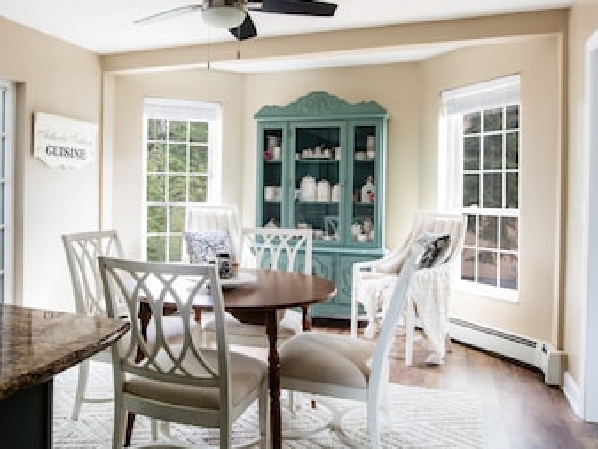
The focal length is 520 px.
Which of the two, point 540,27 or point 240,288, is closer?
point 240,288

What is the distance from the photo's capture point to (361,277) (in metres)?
4.38

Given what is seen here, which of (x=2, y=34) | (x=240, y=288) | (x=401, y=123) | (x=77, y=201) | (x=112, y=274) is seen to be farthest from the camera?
(x=401, y=123)

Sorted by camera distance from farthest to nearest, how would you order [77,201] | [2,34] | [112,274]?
[77,201] > [2,34] > [112,274]

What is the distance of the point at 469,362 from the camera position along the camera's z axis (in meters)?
4.04

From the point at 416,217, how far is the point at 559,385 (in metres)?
1.58

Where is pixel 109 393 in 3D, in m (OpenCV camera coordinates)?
(-1.15, 1.01, 3.07)

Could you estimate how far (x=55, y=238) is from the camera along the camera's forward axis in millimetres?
4006

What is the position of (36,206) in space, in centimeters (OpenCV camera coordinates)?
(-202, -13, 378)

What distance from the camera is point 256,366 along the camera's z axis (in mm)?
2289

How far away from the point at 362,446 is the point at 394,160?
3004 mm

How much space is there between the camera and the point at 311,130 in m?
5.07

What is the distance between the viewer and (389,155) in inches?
199

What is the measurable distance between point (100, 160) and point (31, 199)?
2.86 feet

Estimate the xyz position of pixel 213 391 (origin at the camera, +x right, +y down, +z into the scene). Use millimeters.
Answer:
(-334, 635, 2007)

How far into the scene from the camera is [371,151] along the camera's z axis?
495 cm

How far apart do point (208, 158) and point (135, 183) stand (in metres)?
0.81

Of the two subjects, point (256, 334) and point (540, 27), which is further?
point (540, 27)

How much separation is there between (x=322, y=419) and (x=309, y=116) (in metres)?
2.94

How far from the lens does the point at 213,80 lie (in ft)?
16.7

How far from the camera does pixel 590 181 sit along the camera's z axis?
2.96 metres

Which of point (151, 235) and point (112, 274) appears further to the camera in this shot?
point (151, 235)

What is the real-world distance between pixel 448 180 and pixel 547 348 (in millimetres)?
1642
